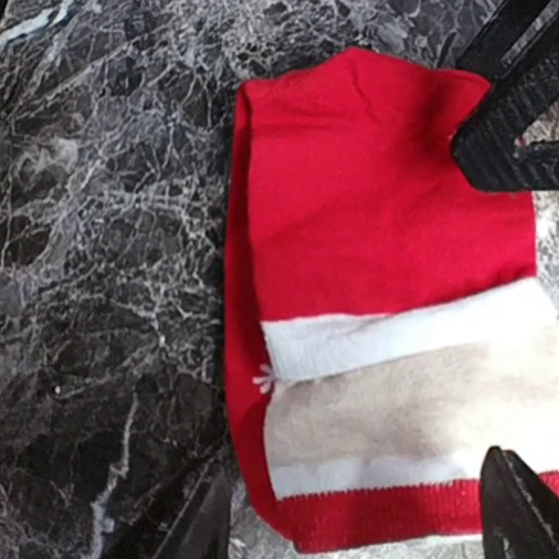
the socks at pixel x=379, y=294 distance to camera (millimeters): 125
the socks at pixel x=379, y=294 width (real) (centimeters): 8
